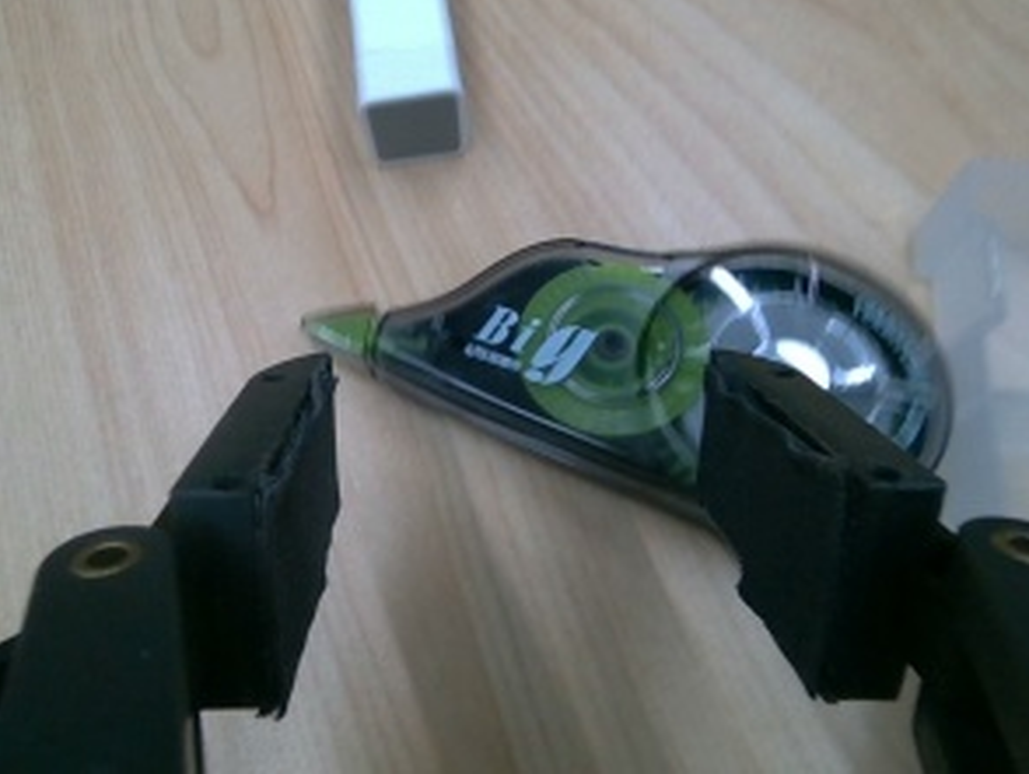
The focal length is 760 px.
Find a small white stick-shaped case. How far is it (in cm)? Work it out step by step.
Position in the image: (404, 40)
Edges: (355, 49), (453, 39)
Size in the image = sqrt((453 - 355)^2 + (49 - 39)^2) = 99 px
Physical size: about 1.9 cm
Depth = focal length * physical size / size in the image = 760 * 1.9 / 99 = 14.6 cm
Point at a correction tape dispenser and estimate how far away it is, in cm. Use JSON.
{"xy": [628, 369], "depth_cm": 11.6}
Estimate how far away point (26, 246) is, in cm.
15.5
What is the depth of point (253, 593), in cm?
6.9
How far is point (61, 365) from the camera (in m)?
0.14
